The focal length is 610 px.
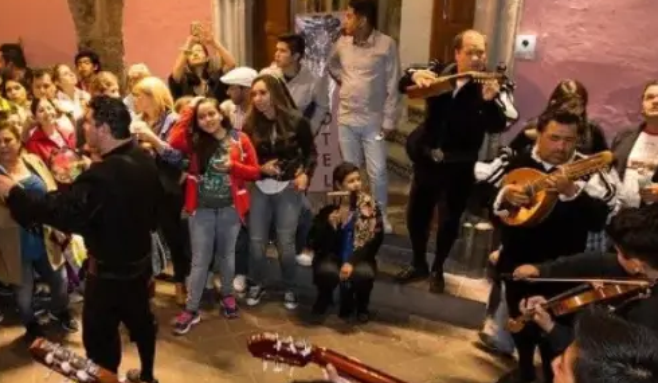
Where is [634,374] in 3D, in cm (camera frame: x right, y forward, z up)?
(84, 175, -51)

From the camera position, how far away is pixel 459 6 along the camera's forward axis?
634 centimetres

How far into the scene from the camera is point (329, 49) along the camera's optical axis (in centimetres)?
630

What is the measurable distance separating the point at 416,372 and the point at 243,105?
8.52 ft

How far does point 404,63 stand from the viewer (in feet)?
34.4

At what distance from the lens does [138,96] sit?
16.4 feet

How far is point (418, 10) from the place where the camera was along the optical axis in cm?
998

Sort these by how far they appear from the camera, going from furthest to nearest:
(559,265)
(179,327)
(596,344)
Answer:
(179,327), (559,265), (596,344)

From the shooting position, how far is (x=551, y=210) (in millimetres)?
3715

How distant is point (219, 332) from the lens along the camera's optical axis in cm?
474

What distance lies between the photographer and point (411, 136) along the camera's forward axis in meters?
4.89

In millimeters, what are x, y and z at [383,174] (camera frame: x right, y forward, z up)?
(470, 5475, 152)

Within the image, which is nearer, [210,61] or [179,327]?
[179,327]

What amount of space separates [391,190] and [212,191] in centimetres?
311

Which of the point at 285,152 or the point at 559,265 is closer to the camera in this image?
the point at 559,265

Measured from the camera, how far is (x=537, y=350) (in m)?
4.58

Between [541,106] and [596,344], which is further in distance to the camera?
[541,106]

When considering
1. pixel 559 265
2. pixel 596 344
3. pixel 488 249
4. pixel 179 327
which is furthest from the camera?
pixel 488 249

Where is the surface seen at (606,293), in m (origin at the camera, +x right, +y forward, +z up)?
(1.36, 3.13, -0.51)

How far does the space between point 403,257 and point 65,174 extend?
3027mm

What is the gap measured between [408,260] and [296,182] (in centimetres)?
145

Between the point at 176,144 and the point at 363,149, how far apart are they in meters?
1.80

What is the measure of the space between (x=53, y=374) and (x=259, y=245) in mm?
1890
